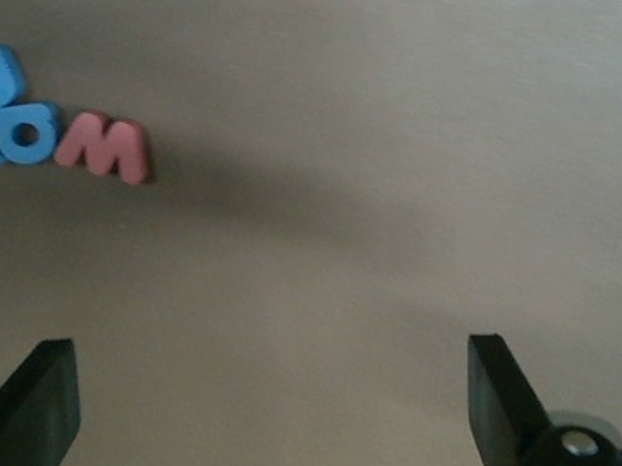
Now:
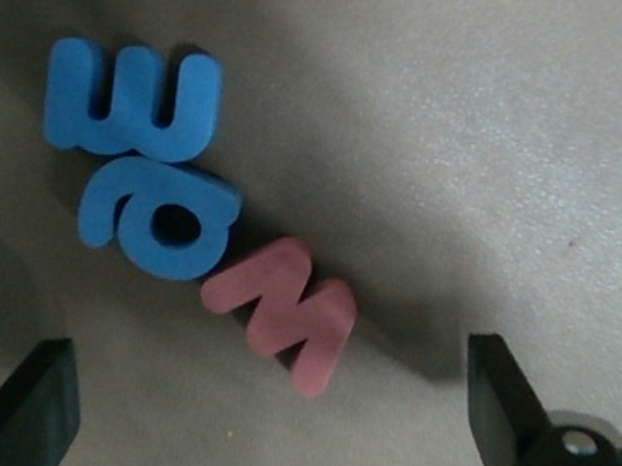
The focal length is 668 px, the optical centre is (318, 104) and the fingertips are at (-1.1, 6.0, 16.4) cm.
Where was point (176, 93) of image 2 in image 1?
out of view
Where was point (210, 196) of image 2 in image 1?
[32, 111]
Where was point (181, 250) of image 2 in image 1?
[35, 144]
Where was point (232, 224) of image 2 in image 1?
[51, 119]
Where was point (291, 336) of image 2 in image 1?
[109, 158]
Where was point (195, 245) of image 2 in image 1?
[39, 138]
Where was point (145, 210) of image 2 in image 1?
[7, 135]
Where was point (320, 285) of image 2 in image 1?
[110, 126]
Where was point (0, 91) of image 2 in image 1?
out of view
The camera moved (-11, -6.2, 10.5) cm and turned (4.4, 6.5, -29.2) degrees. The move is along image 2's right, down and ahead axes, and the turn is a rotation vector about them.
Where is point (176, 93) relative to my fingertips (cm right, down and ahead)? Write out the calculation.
Match in image 1: out of view, so can't triangulate
Depth ≈ 14.4 cm
Right of the camera = (x - centre x) × depth / focal length = (176 - 318) × 14.4 / 668 = -3.1 cm
Down from the camera = (y - centre y) × depth / focal length = (93 - 104) × 14.4 / 668 = -0.2 cm
Offset = (right, down, depth) - fingertips = (-3.1, -0.2, 14.4) - (-1.1, 6.0, 16.4) = (-2.0, -6.2, -2.0) cm
Between the fingers? no
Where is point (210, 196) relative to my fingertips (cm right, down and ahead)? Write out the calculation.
Match in image 1: (32, 111)
Lens distortion: small
Without the rotation = (32, 111) rotated by (-4.4, -6.5, 29.2) degrees = (-35, -5)
Disparity in x = -35 - 210 = -245 px
Pixels from centre = -35 - 318 = -353 px
Depth = (focal length × move right - pixels from centre × move ahead) / disparity = (668 × (-11) - (-353) × 10.5) / (-245) = (-7348 - (-3706.5)) / (-245) = -3641.5 / (-245) = 14.9 cm
Right of the camera = (x - centre x) × depth / focal length = (210 - 318) × 14.9 / 668 = -2.4 cm
Down from the camera = (y - centre y) × depth / focal length = (196 - 104) × 14.9 / 668 = 2.1 cm
Offset = (right, down, depth) - fingertips = (-2.4, 2.1, 14.9) - (-1.1, 6.0, 16.4) = (-1.3, -3.9, -1.5) cm
Between the fingers? no
